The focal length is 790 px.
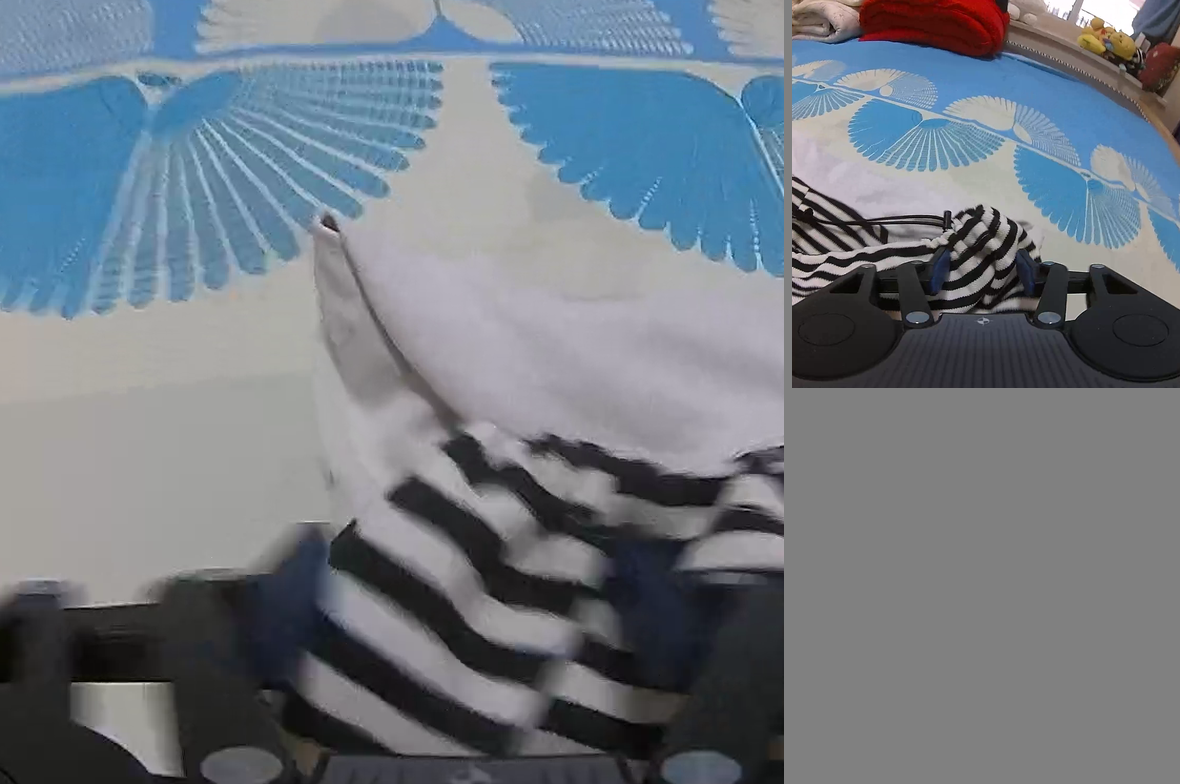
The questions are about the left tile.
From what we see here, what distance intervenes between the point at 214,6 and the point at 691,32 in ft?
0.932

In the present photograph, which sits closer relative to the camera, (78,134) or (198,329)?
(198,329)

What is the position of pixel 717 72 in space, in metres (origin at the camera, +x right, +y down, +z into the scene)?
(0.181, -0.180, 0.389)

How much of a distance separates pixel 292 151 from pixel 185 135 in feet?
0.175

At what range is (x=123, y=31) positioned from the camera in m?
0.396

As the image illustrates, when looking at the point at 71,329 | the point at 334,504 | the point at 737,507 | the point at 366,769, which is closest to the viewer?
the point at 366,769

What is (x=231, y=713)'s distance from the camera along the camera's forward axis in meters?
0.072

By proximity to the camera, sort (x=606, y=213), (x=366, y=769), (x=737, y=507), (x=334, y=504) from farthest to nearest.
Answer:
(x=606, y=213), (x=334, y=504), (x=737, y=507), (x=366, y=769)

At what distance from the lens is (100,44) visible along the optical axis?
0.388 meters

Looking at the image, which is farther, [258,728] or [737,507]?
[737,507]

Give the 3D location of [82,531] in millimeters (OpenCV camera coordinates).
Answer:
(-102, 46, 242)

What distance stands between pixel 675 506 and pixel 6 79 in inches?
15.57

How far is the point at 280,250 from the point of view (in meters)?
0.307

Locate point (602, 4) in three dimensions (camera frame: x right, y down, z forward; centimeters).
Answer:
(12.4, -23.7, 42.4)

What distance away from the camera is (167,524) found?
245 mm

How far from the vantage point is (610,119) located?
0.360m

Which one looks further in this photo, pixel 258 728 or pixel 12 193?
pixel 12 193

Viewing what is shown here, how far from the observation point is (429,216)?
0.320 meters

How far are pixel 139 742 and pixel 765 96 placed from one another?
424 millimetres

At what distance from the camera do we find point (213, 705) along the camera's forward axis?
0.239ft

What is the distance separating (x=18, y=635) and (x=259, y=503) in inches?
6.50

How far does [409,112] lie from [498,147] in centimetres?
4.7

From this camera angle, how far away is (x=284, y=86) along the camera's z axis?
0.366 meters
